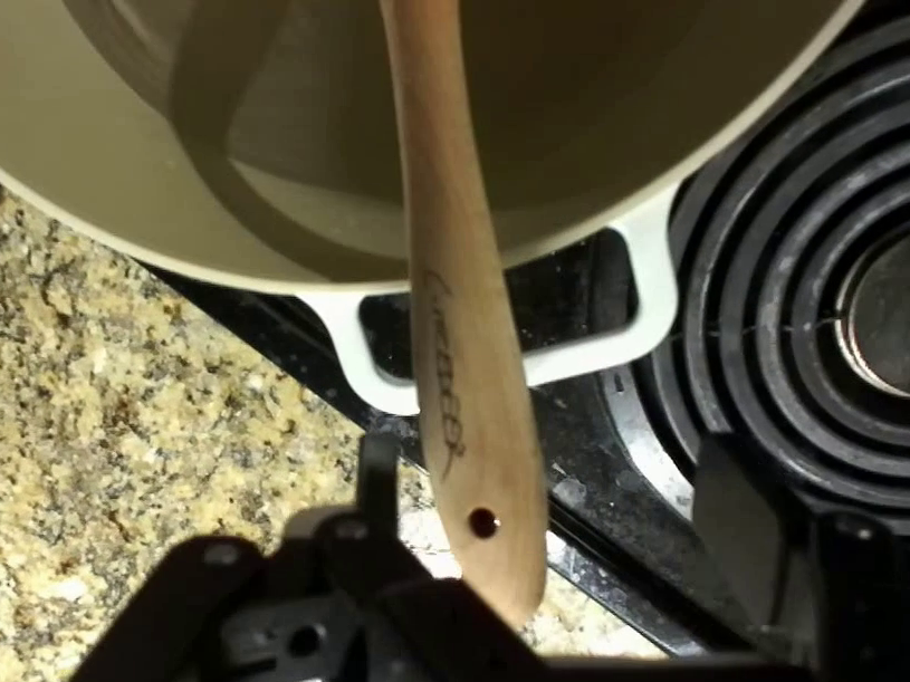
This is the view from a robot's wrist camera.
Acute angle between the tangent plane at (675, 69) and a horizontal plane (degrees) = 80
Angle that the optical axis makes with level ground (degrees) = 72
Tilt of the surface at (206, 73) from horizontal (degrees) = 38
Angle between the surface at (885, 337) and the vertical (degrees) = 88
